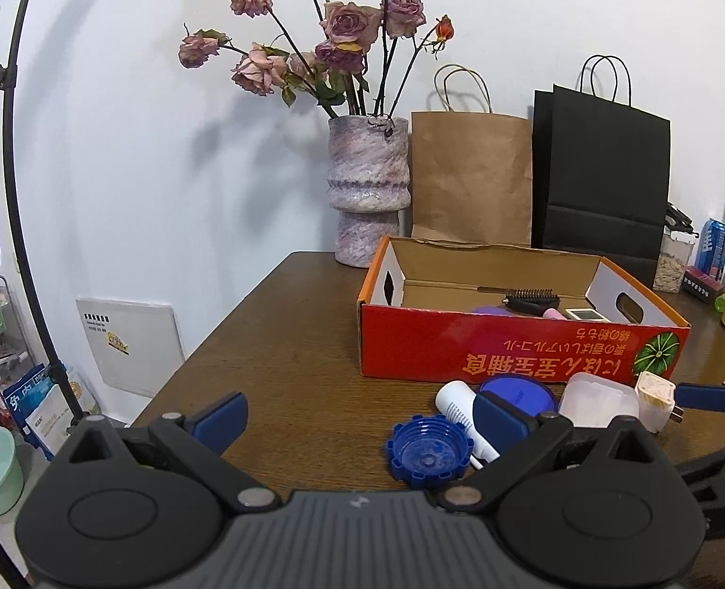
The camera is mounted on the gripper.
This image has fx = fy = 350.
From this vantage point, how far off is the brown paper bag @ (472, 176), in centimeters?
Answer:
53.3 cm
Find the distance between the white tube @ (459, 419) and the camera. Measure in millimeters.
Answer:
222 mm
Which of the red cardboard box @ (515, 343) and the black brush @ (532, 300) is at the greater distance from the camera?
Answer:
The black brush
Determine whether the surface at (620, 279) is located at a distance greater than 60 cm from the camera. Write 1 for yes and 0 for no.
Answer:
0
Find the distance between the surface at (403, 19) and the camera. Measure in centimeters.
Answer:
34.6 cm
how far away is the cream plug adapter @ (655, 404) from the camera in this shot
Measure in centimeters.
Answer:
20.4 cm
